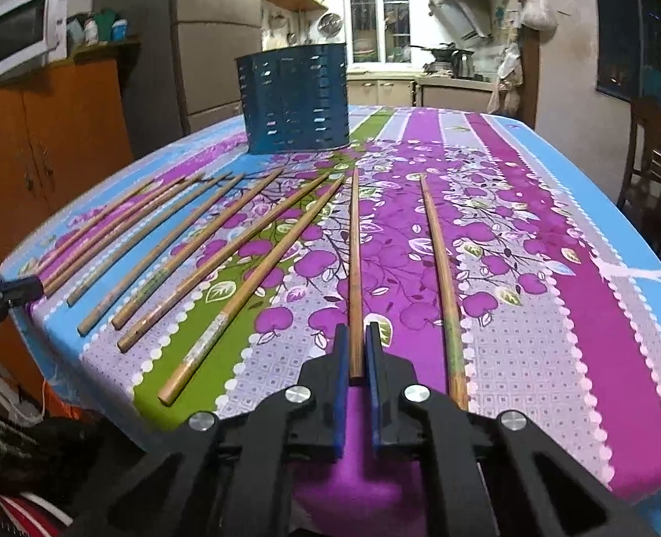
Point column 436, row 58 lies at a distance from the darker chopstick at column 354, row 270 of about 2445 millimeters.
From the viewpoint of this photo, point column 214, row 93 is 968 millimeters away.
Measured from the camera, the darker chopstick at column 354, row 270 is 170 millimeters away.
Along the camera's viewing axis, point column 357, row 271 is 170 millimeters out.
